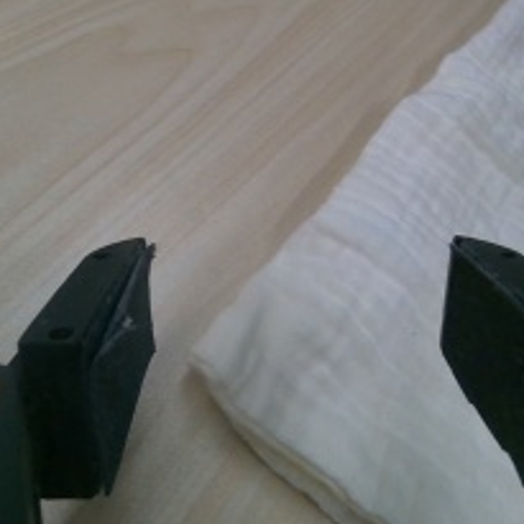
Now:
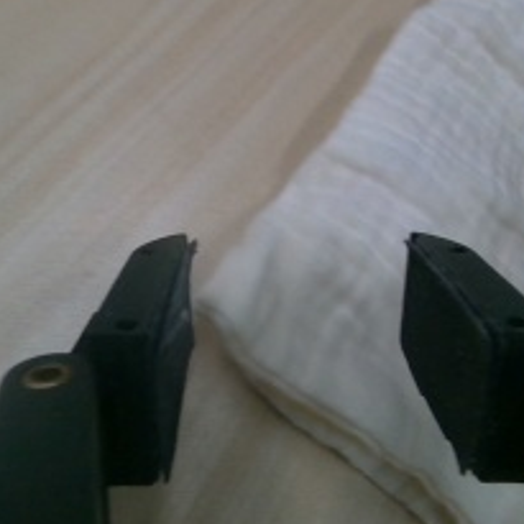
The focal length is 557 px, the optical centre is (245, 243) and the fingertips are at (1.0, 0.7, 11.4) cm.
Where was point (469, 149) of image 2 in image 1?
[444, 226]
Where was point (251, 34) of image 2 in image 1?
[257, 112]
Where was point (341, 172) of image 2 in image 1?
[326, 242]
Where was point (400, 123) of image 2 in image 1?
[382, 201]
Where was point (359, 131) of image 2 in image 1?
[344, 206]
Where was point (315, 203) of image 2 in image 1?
[302, 269]
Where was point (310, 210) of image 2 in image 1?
[297, 276]
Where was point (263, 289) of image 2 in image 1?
[250, 344]
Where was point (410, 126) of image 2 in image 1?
[391, 203]
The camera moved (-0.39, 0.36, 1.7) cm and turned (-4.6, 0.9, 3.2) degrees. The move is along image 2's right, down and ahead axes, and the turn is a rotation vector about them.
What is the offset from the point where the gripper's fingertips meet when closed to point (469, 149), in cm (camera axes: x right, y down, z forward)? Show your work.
Match in image 1: (444, 226)
Lens distortion: small
With the camera's turn undone = (444, 226) rotated by (4.6, -0.9, -3.2) degrees = (433, 170)
Shift in x = 433 - 469 = -36 px
Pixels from centre = 433 - 245 = 188 px
Depth = (focal length × move right - pixels from centre × move ahead) / shift = (557 × (-0.39) - 188 × 1.7) / (-36) = (-217.23 - 319.6) / (-36) = -536.83 / (-36) = 14.9 cm
Right of the camera = (x - centre x) × depth / focal length = (469 - 245) × 14.9 / 557 = 6.0 cm
Down from the camera = (y - centre y) × depth / focal length = (149 - 243) × 14.9 / 557 = -2.5 cm
Offset = (right, down, depth) - fingertips = (6.0, -2.5, 14.9) - (1.0, 0.7, 11.4) = (5.0, -3.2, 3.5) cm
Would the fingertips close on that exact spot? no
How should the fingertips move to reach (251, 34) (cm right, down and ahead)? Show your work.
Match in image 1: (257, 112)
Lens distortion: small
With the camera's turn undone = (257, 112) rotated by (4.6, -0.9, -3.2) degrees = (240, 64)
Shift in y = 64 - 34 = 30 px
Pixels from centre = 64 - 243 = -179 px
Depth = (focal length × move down - pixels from centre × move ahead) / shift = (557 × 0.36 - (-179) × 1.7) / 30 = (200.52 - (-304.3)) / 30 = 504.82 / 30 = 16.8 cm
Right of the camera = (x - centre x) × depth / focal length = (251 - 245) × 16.8 / 557 = 0.2 cm
Down from the camera = (y - centre y) × depth / focal length = (34 - 243) × 16.8 / 557 = -6.3 cm
Offset = (right, down, depth) - fingertips = (0.2, -6.3, 16.8) - (1.0, 0.7, 11.4) = (-0.8, -7.0, 5.4) cm
Would the fingertips close on that exact spot? no
